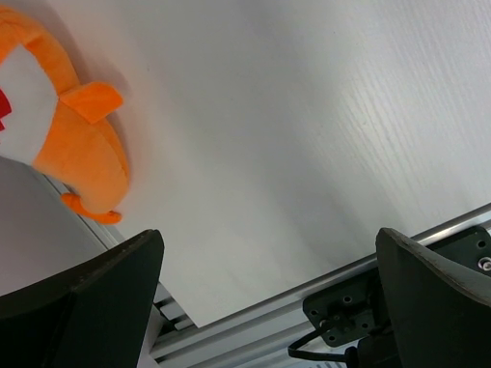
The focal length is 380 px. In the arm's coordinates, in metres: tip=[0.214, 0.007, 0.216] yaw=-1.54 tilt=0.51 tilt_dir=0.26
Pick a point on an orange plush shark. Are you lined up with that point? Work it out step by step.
Orange plush shark: pixel (21, 102)
Going straight down, the gripper lands at: (298, 129)
Error right in the image ≈ -0.192 m
Error up in the image ≈ 0.035 m
Image right, in the arm's axes = (cos(yaw), sin(yaw)) = (cos(-1.54), sin(-1.54)) = (0.031, -1.000)
Image up, in the arm's axes = (-sin(yaw), cos(yaw)) = (1.000, 0.031)
Move = error right × image right + error up × image up = -0.192 × (0.031, -1.000) + 0.035 × (1.000, 0.031) = (0.029, 0.193) m
Goal = tip + move = (0.214, 0.007) + (0.029, 0.193) = (0.243, 0.200) m
Distance to move = √(0.029² + 0.193²) = 0.195 m
Lined up (within 0.02 m)? 0.195 ≥ 0.02, so no
